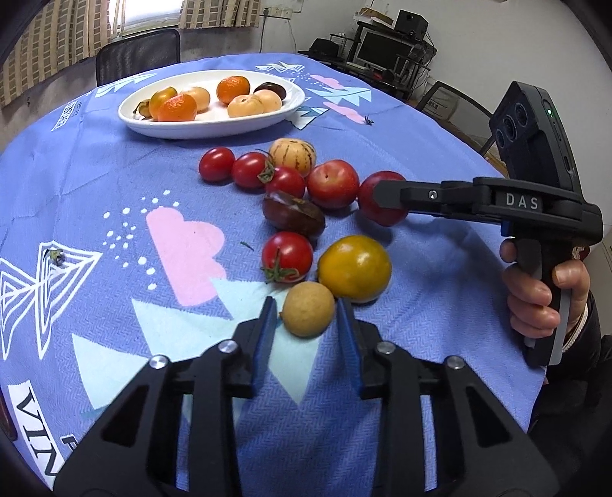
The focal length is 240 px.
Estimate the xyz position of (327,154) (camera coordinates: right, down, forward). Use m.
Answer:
(0.023, -0.095, 0.242)

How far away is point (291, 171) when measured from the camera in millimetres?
167

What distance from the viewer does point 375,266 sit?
0.121 meters

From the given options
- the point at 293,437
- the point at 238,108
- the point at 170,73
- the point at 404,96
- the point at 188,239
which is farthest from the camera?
the point at 404,96

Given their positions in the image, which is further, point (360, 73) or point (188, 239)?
point (360, 73)

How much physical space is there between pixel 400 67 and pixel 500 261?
5.008 ft

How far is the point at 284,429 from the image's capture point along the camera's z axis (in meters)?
0.087

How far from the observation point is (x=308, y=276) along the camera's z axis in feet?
0.474

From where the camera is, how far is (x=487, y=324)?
0.140 meters

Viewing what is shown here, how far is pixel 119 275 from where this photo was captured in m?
0.115

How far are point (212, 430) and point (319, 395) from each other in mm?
74

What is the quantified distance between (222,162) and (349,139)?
176mm

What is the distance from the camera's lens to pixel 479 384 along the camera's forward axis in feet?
0.160

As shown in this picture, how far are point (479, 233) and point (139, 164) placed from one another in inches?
14.40

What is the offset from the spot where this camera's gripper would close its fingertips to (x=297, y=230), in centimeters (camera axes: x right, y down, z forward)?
(-0.4, -4.2, 0.7)

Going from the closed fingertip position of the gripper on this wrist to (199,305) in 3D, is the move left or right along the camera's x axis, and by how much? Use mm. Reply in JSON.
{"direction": "left", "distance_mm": 59}

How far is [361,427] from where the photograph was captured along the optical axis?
0.297 ft

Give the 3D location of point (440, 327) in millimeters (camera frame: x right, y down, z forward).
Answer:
(91, 57, 131)

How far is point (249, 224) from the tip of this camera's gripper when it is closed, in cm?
7.0

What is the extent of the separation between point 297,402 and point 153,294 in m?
0.099

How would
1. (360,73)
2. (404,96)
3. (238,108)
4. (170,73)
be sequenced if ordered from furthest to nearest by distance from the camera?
(404,96), (360,73), (170,73), (238,108)

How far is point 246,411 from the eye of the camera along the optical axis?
0.088 metres

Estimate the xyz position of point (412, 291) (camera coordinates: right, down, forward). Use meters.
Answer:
(0.075, 0.034, 0.150)

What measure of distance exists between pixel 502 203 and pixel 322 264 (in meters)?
0.103

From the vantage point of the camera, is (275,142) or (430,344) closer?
(430,344)

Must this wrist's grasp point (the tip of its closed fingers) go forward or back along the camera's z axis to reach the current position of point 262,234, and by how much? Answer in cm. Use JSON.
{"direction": "forward", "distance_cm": 3.0}

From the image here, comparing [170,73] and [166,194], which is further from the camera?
[170,73]
